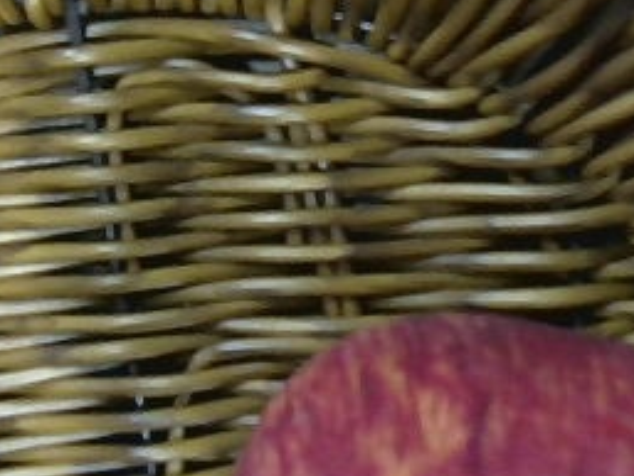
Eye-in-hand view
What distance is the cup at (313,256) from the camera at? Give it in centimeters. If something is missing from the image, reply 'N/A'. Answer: N/A
How far away from the viewer does the wicker basket at (358,97) sit? Give it in centimeters. If something is missing from the image, reply 'N/A'. Answer: The camera is 15.8 cm from the wicker basket at (358,97).
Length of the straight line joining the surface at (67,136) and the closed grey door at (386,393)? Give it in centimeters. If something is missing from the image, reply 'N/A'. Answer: N/A
